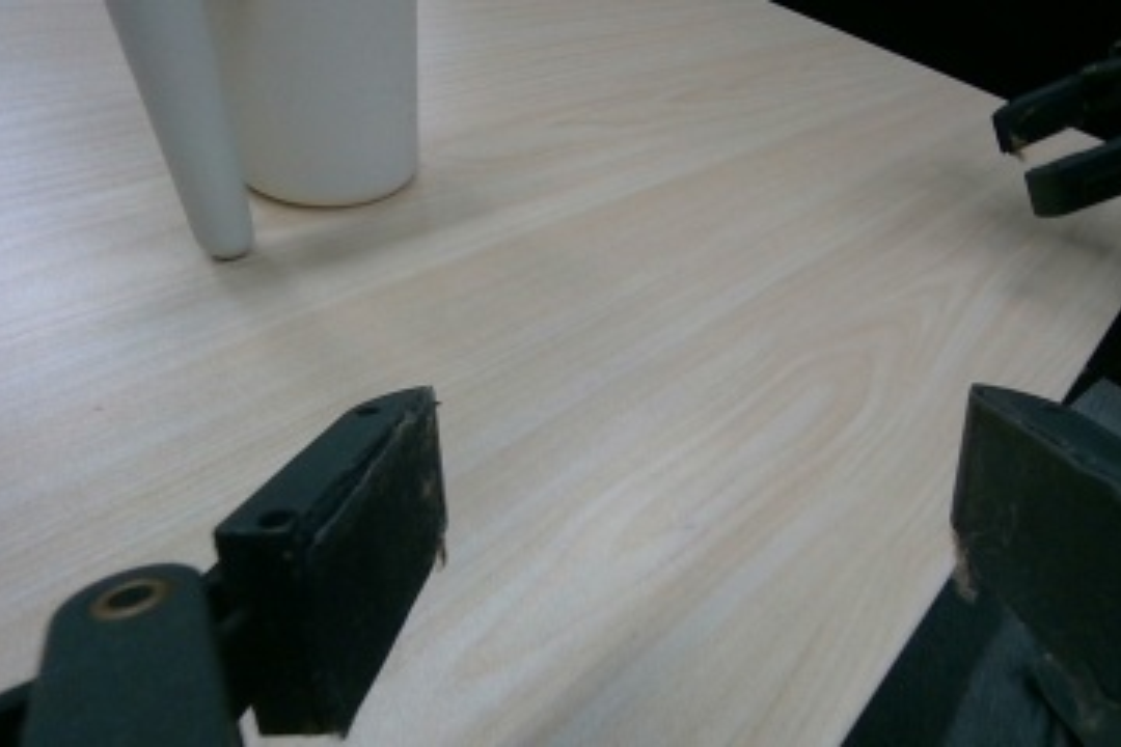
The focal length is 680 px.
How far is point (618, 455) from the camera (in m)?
0.193
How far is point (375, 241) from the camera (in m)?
0.244
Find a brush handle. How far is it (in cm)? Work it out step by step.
Location: (191, 126)
Edge pixels: (156, 134), (227, 111)
Apparent span = √((227 − 156)² + (134 − 111)²) = 75 px
True span ≈ 2.0 cm
Distance from the camera = focal length × true span / apparent span = 680 × 2.0 / 75 = 18.1 cm
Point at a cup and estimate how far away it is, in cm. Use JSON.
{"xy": [325, 94], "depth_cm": 22.3}
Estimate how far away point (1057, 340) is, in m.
0.284
